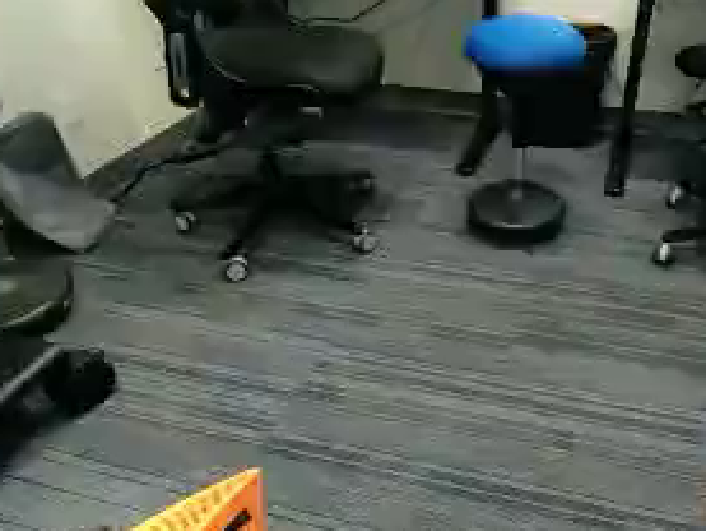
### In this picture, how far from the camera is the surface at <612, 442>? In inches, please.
Estimated at 45.6 inches.

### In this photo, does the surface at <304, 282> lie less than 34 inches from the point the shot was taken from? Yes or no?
no

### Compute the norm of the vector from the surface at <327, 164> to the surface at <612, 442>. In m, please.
Just about 1.571 metres.

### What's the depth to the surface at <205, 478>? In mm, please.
Depth: 1239 millimetres.

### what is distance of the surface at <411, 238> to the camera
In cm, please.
191.8 centimetres.

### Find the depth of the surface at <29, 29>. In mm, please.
2055 millimetres, roughly.

